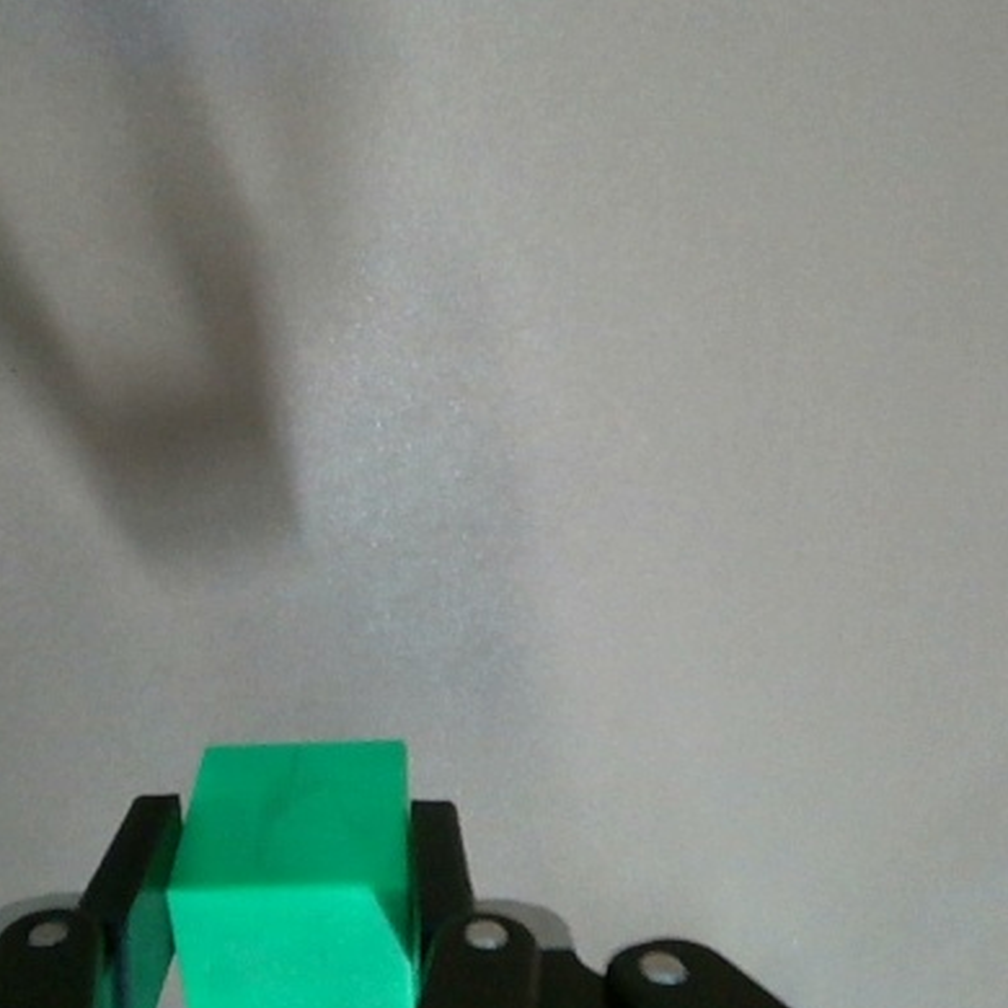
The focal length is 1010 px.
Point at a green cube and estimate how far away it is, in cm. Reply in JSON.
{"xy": [285, 900], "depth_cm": 13.1}
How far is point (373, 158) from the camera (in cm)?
18.8
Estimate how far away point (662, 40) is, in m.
0.18
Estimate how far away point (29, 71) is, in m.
0.17
